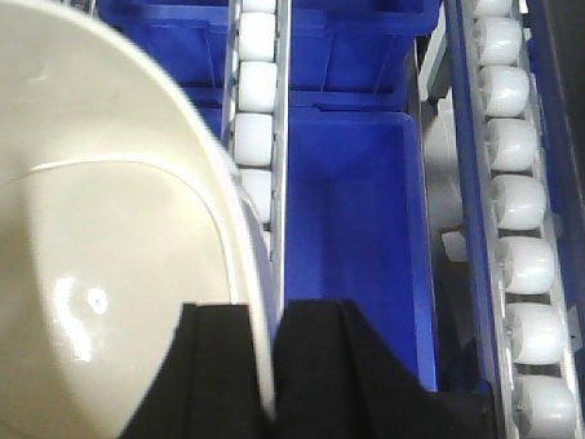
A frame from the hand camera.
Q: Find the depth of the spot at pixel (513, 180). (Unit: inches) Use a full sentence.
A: Measured from the camera, the spot at pixel (513, 180) is 15.0 inches away.
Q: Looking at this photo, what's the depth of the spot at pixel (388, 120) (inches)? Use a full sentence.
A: In this image, the depth of the spot at pixel (388, 120) is roughly 31.0 inches.
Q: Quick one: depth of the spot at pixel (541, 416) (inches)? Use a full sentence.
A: In this image, the depth of the spot at pixel (541, 416) is roughly 12.9 inches.
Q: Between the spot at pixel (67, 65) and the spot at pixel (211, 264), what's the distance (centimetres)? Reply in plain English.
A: Straight-line distance, the spot at pixel (67, 65) to the spot at pixel (211, 264): 6.5 centimetres.
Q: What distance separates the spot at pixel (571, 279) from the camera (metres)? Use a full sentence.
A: Relative to the camera, the spot at pixel (571, 279) sits at a depth of 0.374 metres.
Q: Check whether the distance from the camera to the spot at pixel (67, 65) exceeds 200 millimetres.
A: No.
